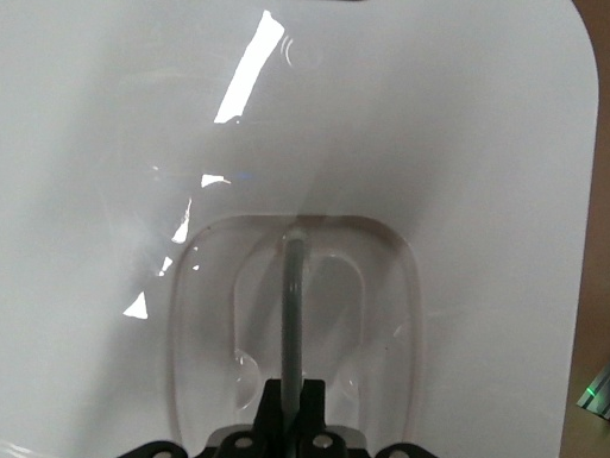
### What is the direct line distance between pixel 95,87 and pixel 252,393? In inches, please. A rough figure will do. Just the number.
5

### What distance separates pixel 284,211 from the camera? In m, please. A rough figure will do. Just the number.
0.18

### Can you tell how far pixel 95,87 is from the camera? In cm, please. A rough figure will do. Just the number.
16

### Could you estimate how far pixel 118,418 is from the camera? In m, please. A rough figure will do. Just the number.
0.18

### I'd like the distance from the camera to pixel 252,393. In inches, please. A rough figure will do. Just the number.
7

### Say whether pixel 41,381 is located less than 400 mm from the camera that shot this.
yes

